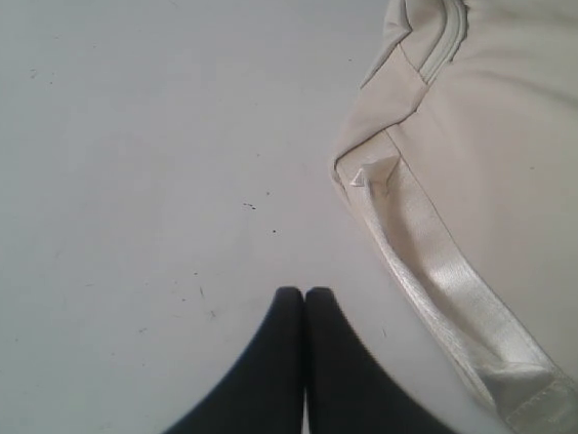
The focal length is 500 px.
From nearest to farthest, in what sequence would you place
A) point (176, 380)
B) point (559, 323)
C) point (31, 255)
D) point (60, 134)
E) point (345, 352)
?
point (345, 352)
point (559, 323)
point (176, 380)
point (31, 255)
point (60, 134)

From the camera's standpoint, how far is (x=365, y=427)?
0.067 meters

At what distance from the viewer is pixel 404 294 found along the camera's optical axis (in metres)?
0.274

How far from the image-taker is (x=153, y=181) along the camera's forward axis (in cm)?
34.3

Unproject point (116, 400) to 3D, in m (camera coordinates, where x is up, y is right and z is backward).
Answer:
(-0.085, -0.080, -0.243)

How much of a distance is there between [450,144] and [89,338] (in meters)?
0.216

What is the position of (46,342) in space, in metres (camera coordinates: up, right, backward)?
(-0.063, -0.123, -0.265)

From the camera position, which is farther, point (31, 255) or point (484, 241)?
point (31, 255)

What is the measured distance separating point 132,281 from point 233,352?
7.4cm

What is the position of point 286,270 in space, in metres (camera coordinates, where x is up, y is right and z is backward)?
(-0.030, -0.001, -0.289)

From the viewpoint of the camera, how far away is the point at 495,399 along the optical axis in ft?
0.716

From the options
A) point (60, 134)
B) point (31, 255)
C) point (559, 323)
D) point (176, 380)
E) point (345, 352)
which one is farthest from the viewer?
point (60, 134)

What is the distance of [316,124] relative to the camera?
382mm

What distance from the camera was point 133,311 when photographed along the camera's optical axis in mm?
274

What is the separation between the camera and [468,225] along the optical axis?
0.247 metres

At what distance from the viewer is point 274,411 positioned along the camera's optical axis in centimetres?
7.1

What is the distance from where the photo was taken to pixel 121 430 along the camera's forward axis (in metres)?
0.234

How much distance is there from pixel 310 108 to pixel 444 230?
0.179 meters

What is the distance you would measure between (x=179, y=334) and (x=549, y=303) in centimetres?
17.4

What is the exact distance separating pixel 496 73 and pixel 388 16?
11.3 cm

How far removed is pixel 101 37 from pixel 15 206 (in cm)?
22.9

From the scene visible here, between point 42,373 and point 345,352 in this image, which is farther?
point 42,373
